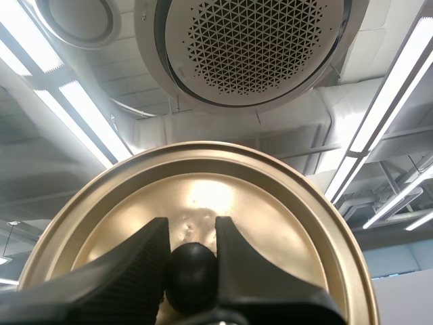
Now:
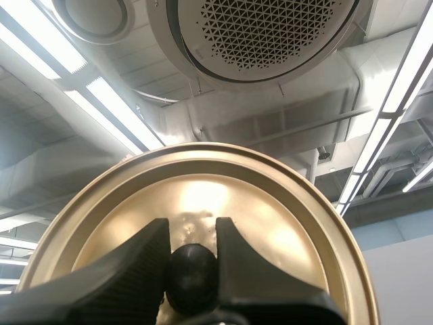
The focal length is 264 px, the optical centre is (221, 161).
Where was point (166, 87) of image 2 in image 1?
[145, 100]
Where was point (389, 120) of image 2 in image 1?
[355, 159]
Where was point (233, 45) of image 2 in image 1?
[216, 68]
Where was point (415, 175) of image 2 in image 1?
[375, 213]
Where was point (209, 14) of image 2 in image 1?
[196, 36]
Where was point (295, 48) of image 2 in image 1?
[275, 80]
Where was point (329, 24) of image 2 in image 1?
[308, 63]
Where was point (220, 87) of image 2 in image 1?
[199, 107]
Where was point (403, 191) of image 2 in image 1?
[363, 227]
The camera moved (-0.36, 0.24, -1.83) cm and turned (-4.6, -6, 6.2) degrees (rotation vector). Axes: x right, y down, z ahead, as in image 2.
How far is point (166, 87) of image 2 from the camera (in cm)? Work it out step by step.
Same point in image 1: (145, 100)
Lens distortion: small
With the camera's turn undone = (145, 100) rotated by (4.6, 6, -6.2) degrees = (166, 86)
Disparity in y = 86 - 87 = -1 px, too small to triangulate
Depth ~ 247.7 cm
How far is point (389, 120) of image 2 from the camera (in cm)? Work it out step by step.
Same point in image 1: (355, 159)
Lens distortion: small
With the camera's turn undone = (355, 159) rotated by (4.6, 6, -6.2) degrees = (391, 120)
Disparity in x = 391 - 389 = 2 px, too small to triangulate
Depth ~ 198.7 cm
